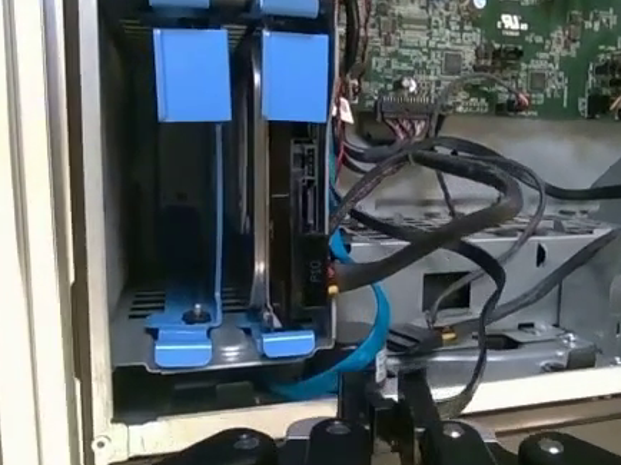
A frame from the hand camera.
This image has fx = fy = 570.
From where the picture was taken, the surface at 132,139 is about 0.294m away.
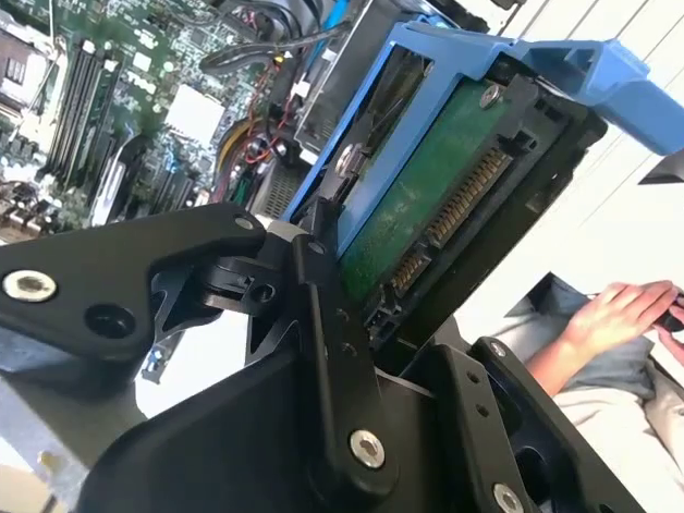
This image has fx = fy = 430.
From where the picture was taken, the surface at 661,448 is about 0.775m away.
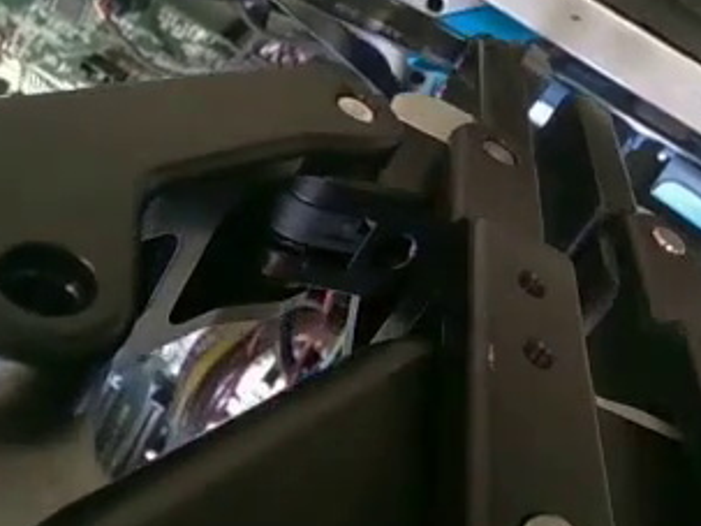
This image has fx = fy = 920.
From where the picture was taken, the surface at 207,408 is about 0.335m away.
